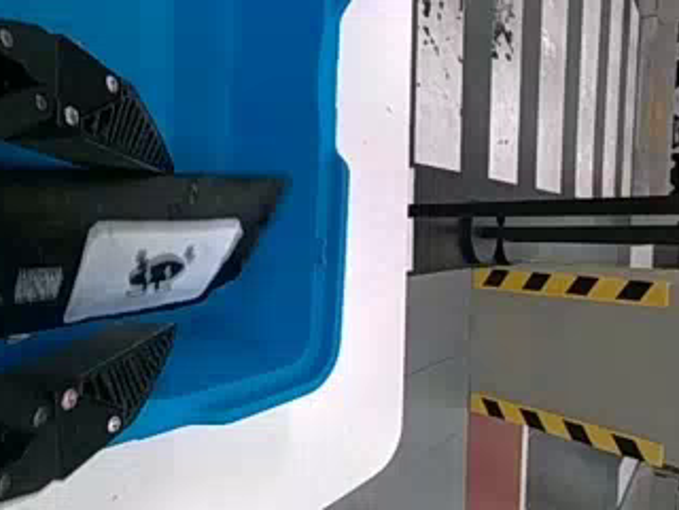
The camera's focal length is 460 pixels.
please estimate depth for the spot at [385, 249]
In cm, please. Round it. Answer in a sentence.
The spot at [385, 249] has a depth from the camera of 40 cm.

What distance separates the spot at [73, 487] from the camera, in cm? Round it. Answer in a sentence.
The camera is separated from the spot at [73, 487] by 22 cm.

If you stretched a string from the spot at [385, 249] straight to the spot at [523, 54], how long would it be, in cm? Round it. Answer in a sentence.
The distance from the spot at [385, 249] to the spot at [523, 54] is 278 cm.

